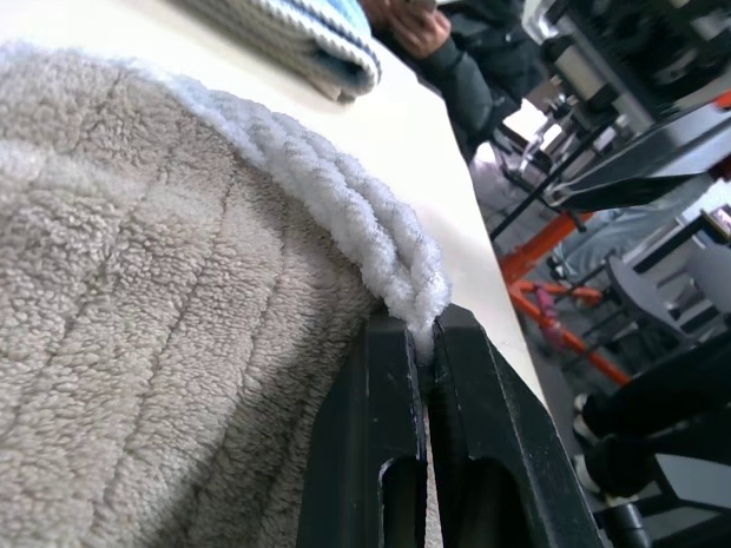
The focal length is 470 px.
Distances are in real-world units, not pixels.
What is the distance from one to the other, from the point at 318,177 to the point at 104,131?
4.2 cm

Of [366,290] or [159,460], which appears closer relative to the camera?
[159,460]

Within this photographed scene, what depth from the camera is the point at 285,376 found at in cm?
8.2

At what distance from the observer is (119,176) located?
0.271 feet

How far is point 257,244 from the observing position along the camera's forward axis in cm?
9.3

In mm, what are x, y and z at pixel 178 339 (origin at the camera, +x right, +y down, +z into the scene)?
(-31, 11, 77)

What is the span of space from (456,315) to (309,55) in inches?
11.15

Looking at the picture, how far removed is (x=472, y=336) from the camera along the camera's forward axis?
2.99 inches

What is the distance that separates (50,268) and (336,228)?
0.051m

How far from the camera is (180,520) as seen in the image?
0.065m

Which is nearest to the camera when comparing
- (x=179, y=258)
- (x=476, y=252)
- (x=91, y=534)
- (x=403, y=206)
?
(x=91, y=534)

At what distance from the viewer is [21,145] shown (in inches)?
3.01

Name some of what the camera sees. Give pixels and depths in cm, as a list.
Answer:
- towel [133,342]: 7.3 cm

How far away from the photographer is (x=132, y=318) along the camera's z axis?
2.93 inches

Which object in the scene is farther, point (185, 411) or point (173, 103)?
point (173, 103)

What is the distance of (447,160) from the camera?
1.373ft

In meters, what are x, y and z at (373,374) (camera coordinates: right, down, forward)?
(0.001, 0.014, 0.067)

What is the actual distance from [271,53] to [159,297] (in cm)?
28.0
